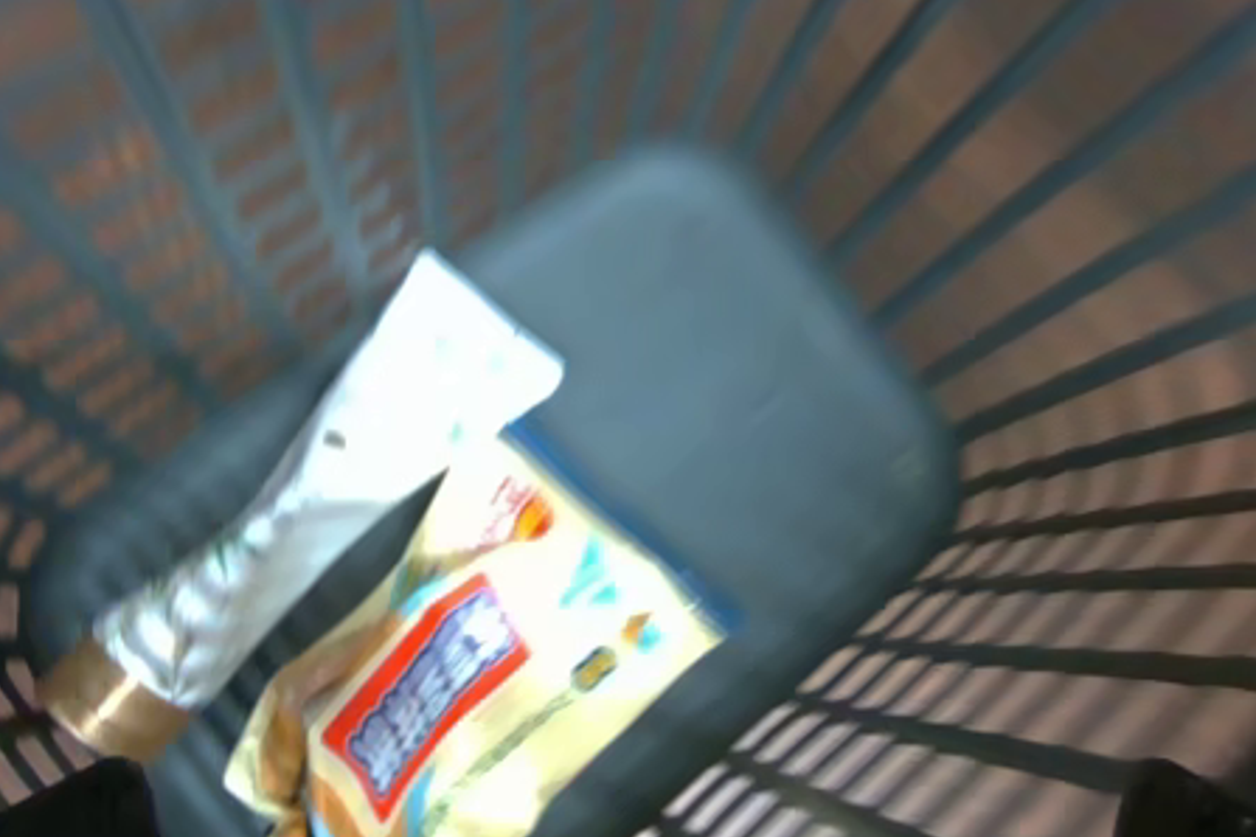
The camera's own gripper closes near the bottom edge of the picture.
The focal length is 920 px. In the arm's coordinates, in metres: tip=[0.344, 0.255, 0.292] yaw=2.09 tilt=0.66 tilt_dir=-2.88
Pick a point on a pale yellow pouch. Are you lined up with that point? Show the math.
Pale yellow pouch: pixel (436, 714)
Going straight down, the gripper lands at: (484, 694)
Gap right in the image ≈ -0.018 m
Gap up in the image ≈ -0.007 m
Image right, in the arm's axes = (cos(yaw), sin(yaw)) = (cos(2.09), sin(2.09)) = (-0.496, 0.868)
Image up, in the arm's axes = (-sin(yaw), cos(yaw)) = (-0.868, -0.496)
Move = gap right · image right + gap up · image up = -0.018 · (-0.496, 0.868) + (-0.007) · (-0.868, -0.496) = (0.015, -0.012) m
Goal = tip + move = (0.344, 0.255) + (0.015, -0.012) = (0.359, 0.243) m
Distance to move = √(0.015² + (-0.012)²) = 0.019 m
Lined up (within 0.02 m)? 0.019 < 0.02, so yes
